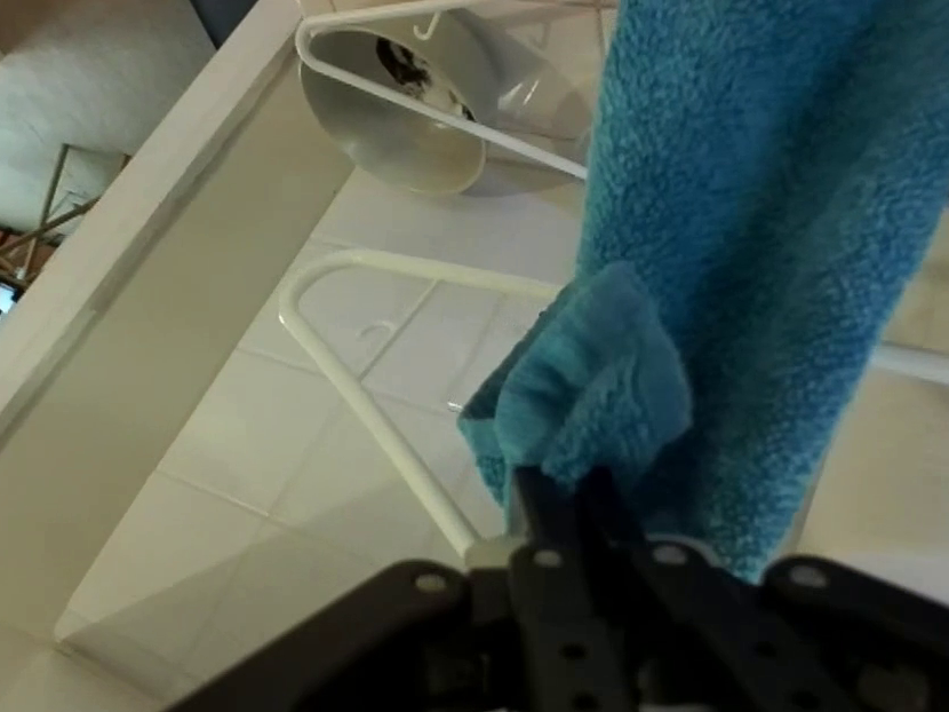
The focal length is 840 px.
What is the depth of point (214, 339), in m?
0.669
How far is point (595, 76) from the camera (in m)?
0.570
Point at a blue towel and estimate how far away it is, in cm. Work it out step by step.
Pixel: (789, 107)
Endpoints: (590, 177), (899, 296)
Size in pixels = sqrt((899 - 590)^2 + (296 - 177)^2) = 331 px
Real size: about 6.3 cm
Distance from the camera = focal length * real size / size in pixels = 840 * 6.3 / 331 = 16.0 cm
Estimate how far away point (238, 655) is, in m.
0.522
